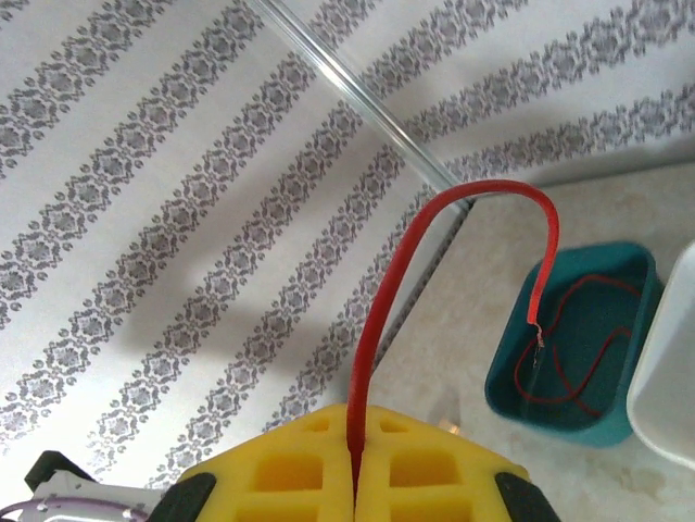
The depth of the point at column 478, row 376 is 64.3 cm.
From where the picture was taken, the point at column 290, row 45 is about 84.4 cm away.
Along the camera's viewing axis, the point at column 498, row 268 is 76.4 cm out.
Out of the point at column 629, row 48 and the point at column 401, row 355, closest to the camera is the point at column 629, row 48.
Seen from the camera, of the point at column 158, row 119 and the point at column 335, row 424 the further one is the point at column 158, row 119.
